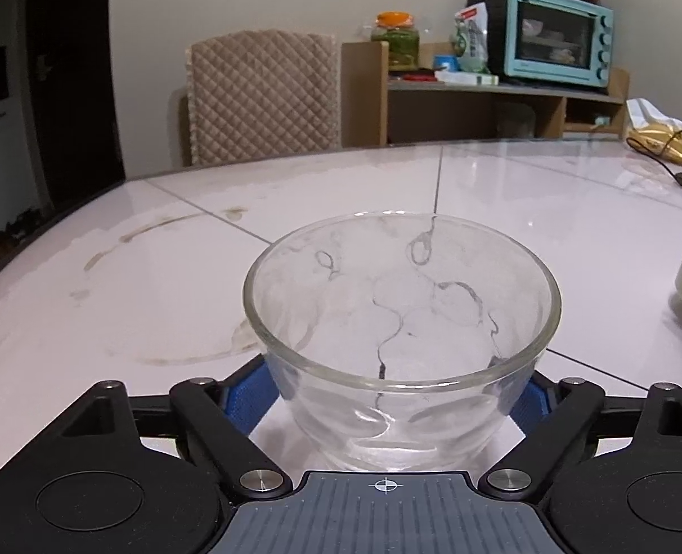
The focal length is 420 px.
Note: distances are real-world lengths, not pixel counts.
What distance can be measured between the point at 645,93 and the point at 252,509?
1.472 m

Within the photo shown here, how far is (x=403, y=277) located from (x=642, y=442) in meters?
0.102

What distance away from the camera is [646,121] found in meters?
0.609

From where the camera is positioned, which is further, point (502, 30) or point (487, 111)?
point (487, 111)

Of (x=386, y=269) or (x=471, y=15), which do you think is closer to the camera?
(x=386, y=269)

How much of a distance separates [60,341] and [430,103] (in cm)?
126.1

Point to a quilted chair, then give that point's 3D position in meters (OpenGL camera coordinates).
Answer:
(266, 99), at (-0.209, 0.473, -1.057)

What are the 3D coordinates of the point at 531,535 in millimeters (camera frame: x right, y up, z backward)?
(25, -37, -47)

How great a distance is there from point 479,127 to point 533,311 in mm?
1377

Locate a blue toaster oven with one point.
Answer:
(559, 37)

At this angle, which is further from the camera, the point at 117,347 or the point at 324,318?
the point at 117,347

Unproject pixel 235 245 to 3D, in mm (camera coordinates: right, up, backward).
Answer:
(-83, 24, -324)

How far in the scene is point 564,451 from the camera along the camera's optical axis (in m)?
0.067

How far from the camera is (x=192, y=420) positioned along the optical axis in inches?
3.28

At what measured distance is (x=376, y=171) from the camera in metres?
0.473

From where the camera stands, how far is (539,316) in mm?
99

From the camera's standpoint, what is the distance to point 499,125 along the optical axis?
1254 millimetres

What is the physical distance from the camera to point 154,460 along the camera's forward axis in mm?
65

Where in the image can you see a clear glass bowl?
(401, 319)

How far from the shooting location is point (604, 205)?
15.12 inches
